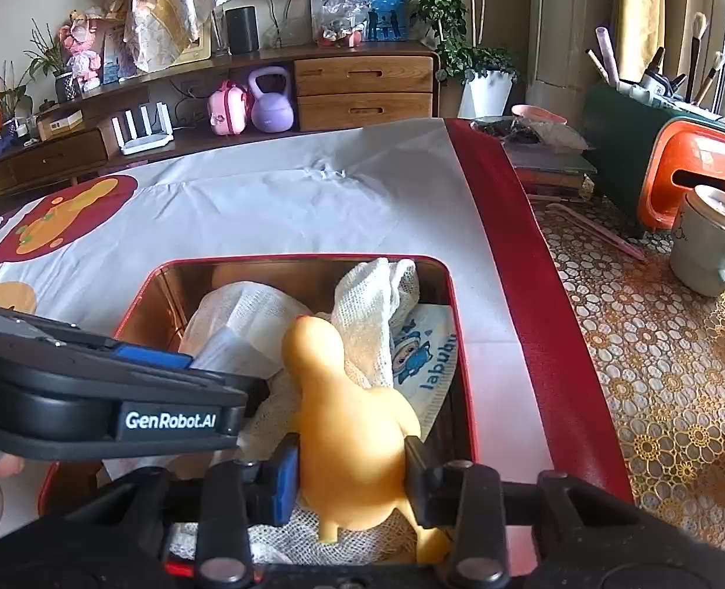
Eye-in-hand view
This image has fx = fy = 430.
### Please compute the straight-line distance between the spot at [171, 131] and the spot at [6, 153]. Give it in centimetres.
approximately 88.6 centimeters

### Which one is less deep in the scene, the spot at [171, 131] or the spot at [19, 447]?
the spot at [19, 447]

### Using depth, how far is the spot at [305, 390] from the spot at [673, 295] (centimetres)?
approximately 34.7 centimeters

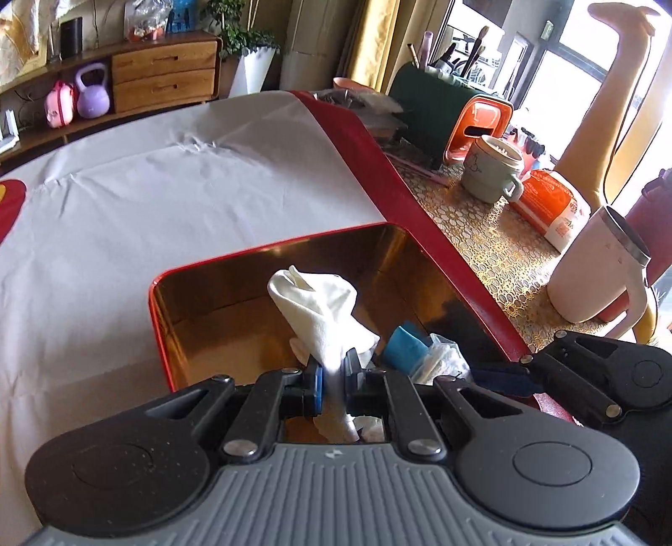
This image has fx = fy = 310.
### Please compute the straight-line distance between the spot at [295, 289] and the spot at [382, 16]. Give it in centimetres.
approximately 154.9 centimeters

### Which one is less deep in the scene, the spot at [283, 171] or the spot at [382, 16]?
the spot at [283, 171]

### Using depth, how far is the spot at [163, 184] from the spot at [378, 326] (centimetres)?
approximately 26.7 centimeters

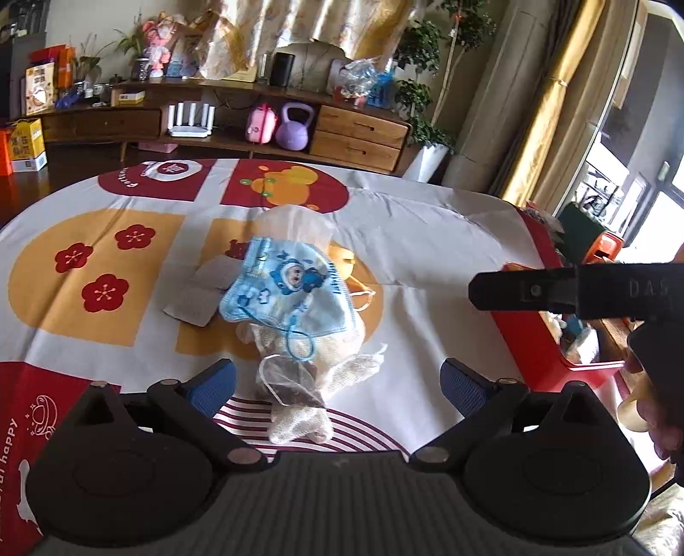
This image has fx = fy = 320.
### Please compute the straight-line distance between the spot at [318, 313] and the spot at [346, 439]. Give it in centimetres.
approximately 10.3 centimeters

### Which one is less deep in the scene, the spot at [551, 415] or the spot at [346, 439]?
the spot at [551, 415]

### Using depth, how far is the spot at [551, 415] from the spot at [515, 115] (centimetres)?
approximately 199.4 centimeters

